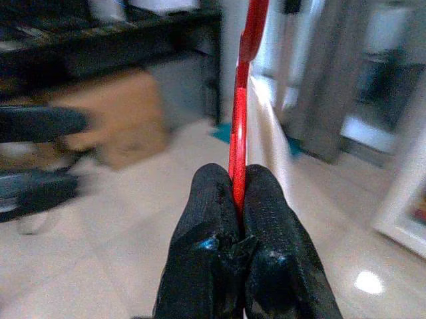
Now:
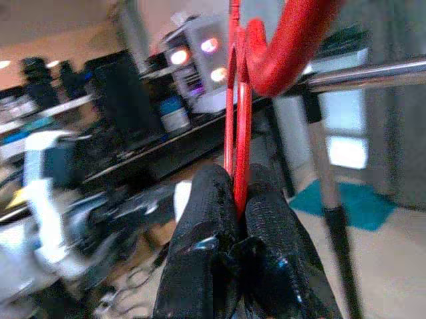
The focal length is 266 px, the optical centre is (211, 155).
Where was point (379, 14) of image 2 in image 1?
out of view
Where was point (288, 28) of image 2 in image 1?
moved
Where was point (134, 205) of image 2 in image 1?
moved
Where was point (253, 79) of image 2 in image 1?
moved
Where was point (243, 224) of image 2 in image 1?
on the gripper
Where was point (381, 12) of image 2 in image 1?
out of view
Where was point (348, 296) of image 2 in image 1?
hidden
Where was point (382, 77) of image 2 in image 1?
moved
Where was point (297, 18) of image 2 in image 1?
moved
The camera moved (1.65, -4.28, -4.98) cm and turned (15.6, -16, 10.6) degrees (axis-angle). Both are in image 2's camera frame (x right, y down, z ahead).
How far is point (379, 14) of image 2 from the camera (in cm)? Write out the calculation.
In image 1: out of view, so can't triangulate
Depth by eye ≈ 95.5 cm
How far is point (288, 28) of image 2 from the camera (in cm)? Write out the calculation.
In image 1: it moved, so can't triangulate
Depth by eye ≈ 5.7 cm
